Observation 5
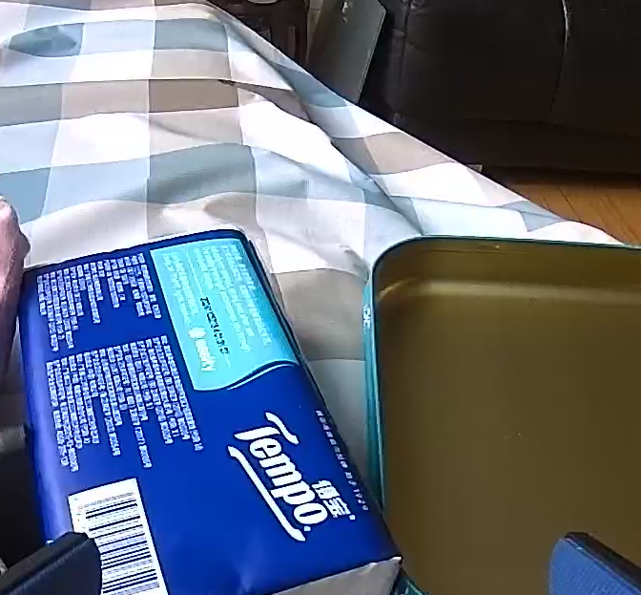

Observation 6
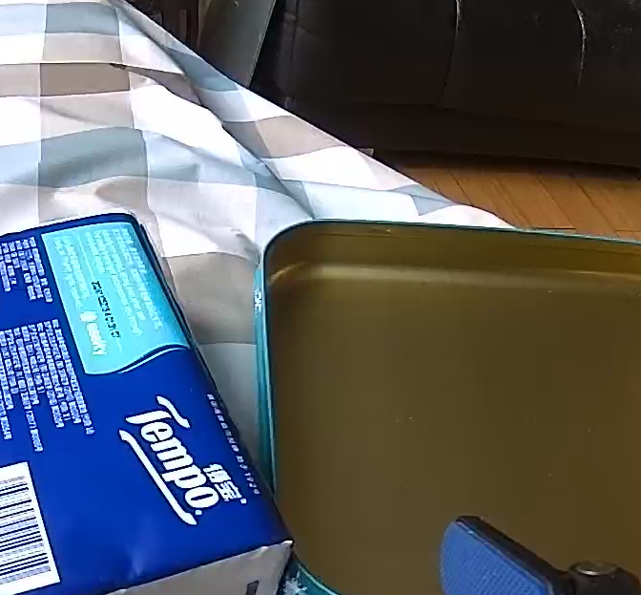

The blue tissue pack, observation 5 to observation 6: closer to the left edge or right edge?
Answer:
Left edge
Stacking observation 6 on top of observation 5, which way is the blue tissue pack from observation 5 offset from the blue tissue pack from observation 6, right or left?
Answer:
Right
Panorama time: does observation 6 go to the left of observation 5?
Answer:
No
